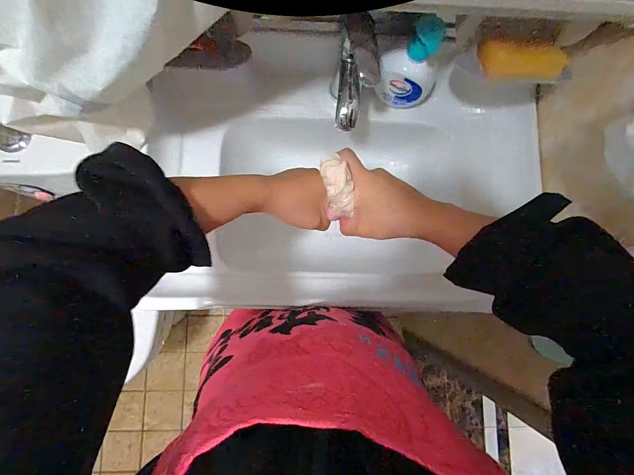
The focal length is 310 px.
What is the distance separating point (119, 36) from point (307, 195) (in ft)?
0.75

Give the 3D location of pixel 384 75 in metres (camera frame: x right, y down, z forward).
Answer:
(0.115, -0.278, 0.525)

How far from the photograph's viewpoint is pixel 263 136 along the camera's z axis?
0.61 meters

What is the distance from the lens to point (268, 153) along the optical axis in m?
0.63

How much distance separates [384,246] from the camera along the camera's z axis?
2.120ft

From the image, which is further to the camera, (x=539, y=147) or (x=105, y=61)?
(x=539, y=147)

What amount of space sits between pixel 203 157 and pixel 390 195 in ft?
1.27

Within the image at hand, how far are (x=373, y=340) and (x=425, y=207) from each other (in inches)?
6.77

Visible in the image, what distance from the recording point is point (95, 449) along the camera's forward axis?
202mm

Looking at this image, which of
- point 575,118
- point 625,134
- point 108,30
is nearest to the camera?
point 108,30

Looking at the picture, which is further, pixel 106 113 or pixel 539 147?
pixel 539 147

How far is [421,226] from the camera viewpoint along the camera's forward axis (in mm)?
330

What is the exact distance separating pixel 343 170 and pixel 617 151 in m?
0.29

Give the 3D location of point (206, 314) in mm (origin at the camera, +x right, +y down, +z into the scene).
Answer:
(-460, 324, 1283)

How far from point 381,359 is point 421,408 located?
0.09 metres

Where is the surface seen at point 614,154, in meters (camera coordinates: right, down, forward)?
(0.321, -0.090, 0.332)

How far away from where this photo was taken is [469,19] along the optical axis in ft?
1.44

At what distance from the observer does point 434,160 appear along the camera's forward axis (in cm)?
60.9

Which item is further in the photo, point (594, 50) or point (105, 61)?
point (594, 50)

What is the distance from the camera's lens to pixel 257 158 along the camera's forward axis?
619 mm

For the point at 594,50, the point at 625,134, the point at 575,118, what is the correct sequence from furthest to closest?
the point at 575,118 > the point at 594,50 > the point at 625,134

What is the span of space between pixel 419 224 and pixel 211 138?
42.6cm

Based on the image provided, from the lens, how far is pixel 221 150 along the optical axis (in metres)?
0.57
